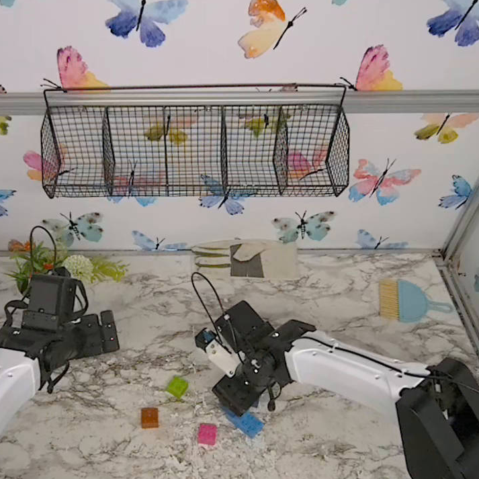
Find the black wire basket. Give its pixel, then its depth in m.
(306, 151), 1.018 m
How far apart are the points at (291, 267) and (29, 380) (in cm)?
77.5
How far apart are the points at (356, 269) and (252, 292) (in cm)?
26.5
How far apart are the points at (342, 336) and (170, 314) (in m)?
0.375
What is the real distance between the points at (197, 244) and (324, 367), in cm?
68.7
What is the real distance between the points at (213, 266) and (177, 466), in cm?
50.5
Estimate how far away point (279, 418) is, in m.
0.963
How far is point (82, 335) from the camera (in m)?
0.780
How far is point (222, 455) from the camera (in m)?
0.914
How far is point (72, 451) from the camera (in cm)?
92.3
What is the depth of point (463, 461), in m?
0.509
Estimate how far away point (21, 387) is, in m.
0.574
